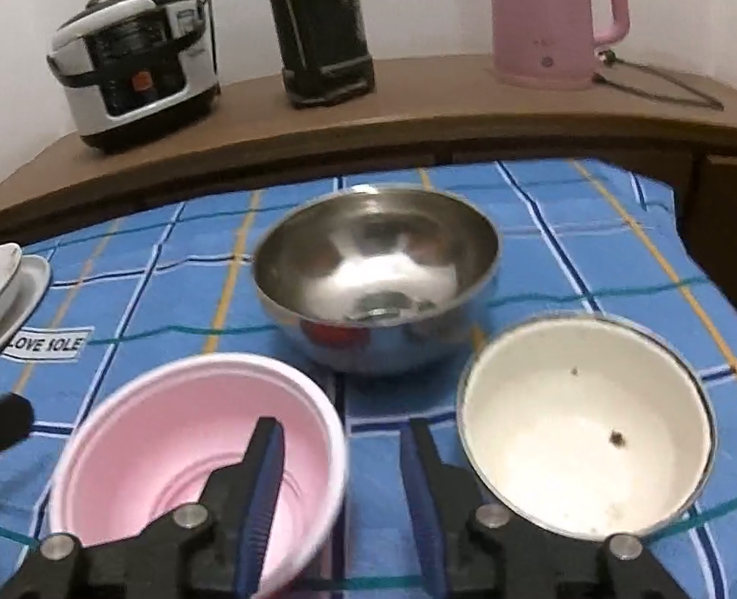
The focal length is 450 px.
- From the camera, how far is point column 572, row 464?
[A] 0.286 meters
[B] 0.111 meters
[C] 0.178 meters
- C
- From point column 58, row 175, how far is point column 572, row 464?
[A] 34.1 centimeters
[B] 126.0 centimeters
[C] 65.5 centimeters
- C
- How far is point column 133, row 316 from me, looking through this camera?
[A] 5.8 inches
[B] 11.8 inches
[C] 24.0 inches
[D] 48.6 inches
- B
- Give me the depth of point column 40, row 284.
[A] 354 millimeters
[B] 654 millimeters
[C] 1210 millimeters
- A
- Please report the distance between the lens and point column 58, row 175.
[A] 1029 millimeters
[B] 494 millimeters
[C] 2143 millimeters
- B
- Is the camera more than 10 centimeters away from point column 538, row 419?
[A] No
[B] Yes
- B
